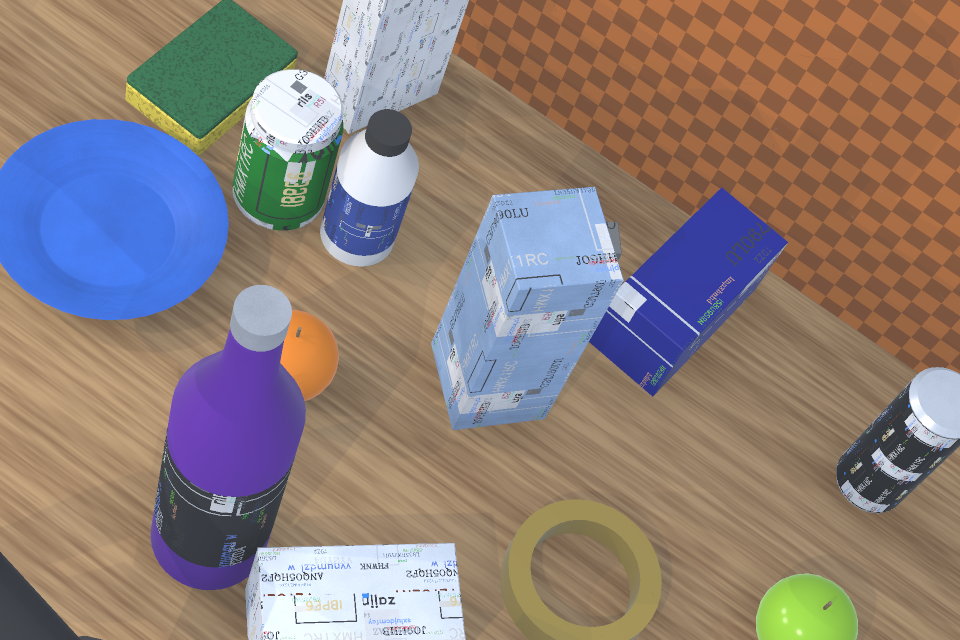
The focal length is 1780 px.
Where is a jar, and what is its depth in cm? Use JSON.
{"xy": [288, 149], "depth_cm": 120.3}
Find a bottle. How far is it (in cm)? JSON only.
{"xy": [370, 190], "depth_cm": 121.0}
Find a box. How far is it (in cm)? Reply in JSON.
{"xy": [524, 306], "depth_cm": 109.8}
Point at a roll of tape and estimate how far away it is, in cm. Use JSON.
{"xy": [601, 530], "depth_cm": 121.3}
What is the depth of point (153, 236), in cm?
126.2
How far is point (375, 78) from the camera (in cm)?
129.9
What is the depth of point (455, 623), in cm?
109.5
